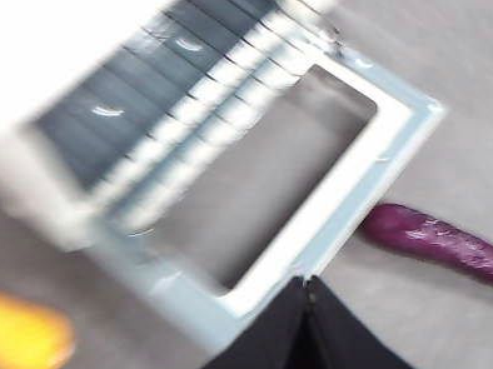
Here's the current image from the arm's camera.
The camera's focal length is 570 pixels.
In the pointing direction, the distance still to close between the jaws and the cream Toshiba oven is 41.3 centimetres.
The left-right offset of the yellow corn cob with respect to the end effector is 20.9 centimetres to the left.
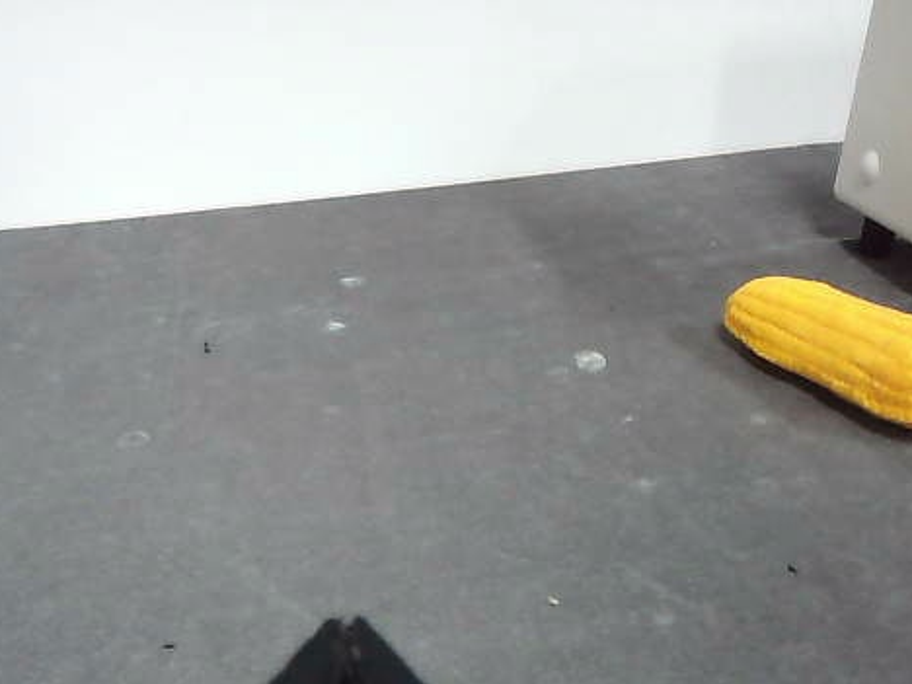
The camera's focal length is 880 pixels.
In the pointing direction, the distance still to close between the jaws and the yellow corn cob is 25.0 centimetres.
The left-right offset of the yellow corn cob with respect to the end effector is 21.9 centimetres to the right.
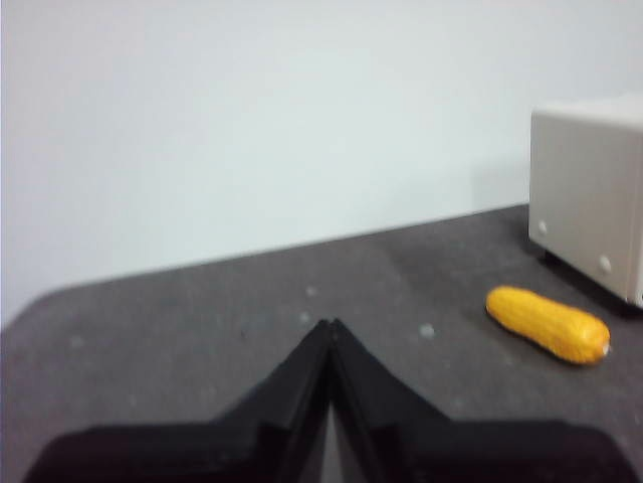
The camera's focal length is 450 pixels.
In the pointing direction, the distance still to close between the jaws and the yellow corn cob is 24.1 centimetres.
The left-right offset of the yellow corn cob with respect to the end effector is 20.8 centimetres to the right.
